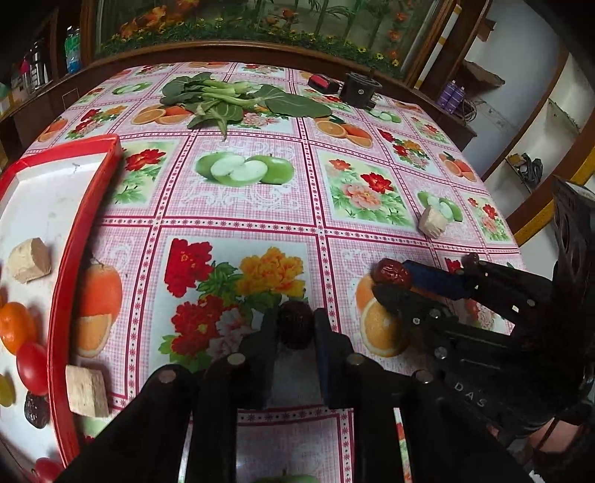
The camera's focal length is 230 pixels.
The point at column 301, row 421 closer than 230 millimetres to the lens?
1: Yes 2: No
1
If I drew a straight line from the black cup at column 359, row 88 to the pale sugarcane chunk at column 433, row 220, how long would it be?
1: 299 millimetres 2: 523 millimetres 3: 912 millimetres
1
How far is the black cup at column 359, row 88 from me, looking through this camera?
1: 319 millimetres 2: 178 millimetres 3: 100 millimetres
1
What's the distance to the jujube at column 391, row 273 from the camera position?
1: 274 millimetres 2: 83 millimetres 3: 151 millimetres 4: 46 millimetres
3
